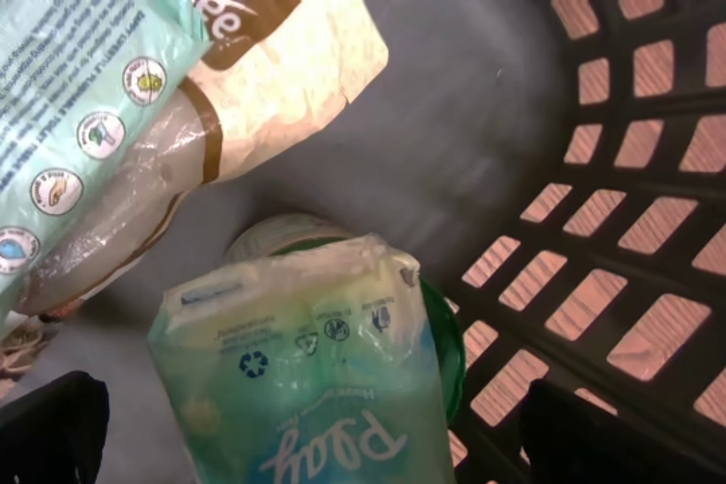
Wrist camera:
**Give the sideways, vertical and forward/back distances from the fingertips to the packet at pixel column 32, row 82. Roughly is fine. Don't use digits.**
Left seventy millimetres; up sixty millimetres; forward forty-six millimetres.

